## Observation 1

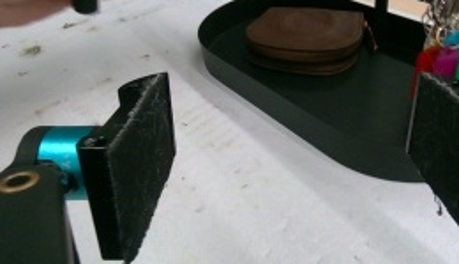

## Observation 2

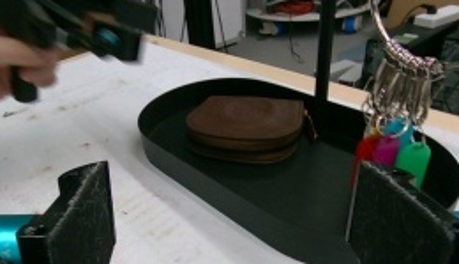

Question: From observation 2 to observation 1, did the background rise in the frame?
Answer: Yes

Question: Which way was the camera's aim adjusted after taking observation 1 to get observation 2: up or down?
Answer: Up

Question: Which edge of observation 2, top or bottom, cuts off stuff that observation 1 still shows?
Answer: Bottom

